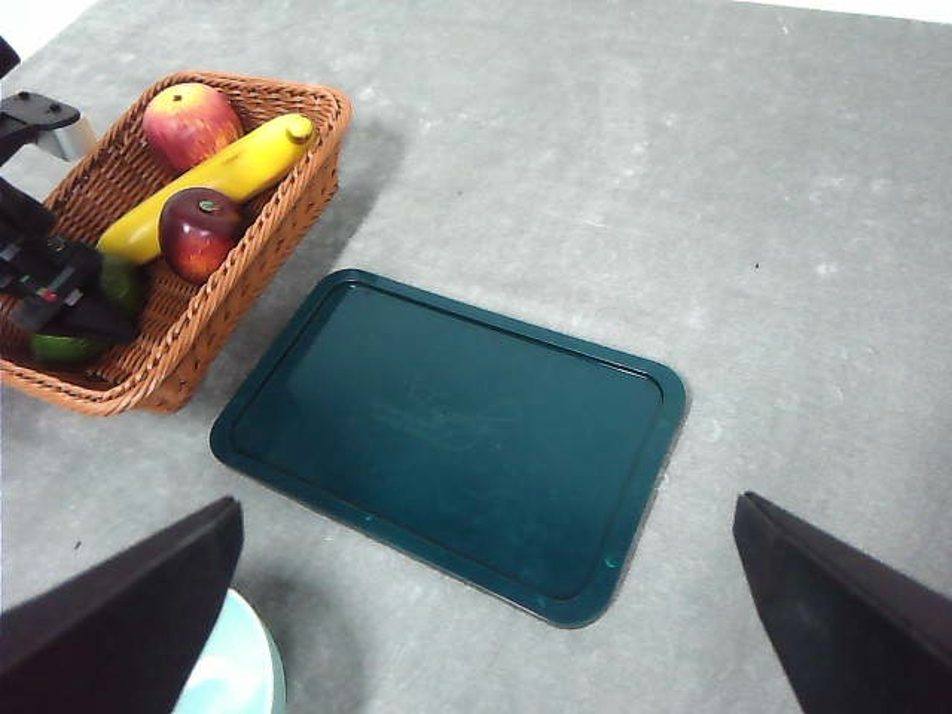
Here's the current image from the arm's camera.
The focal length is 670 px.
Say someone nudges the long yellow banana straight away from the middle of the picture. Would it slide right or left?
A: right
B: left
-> B: left
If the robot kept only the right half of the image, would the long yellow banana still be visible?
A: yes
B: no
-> B: no
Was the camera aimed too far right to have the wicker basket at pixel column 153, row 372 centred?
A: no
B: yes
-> B: yes
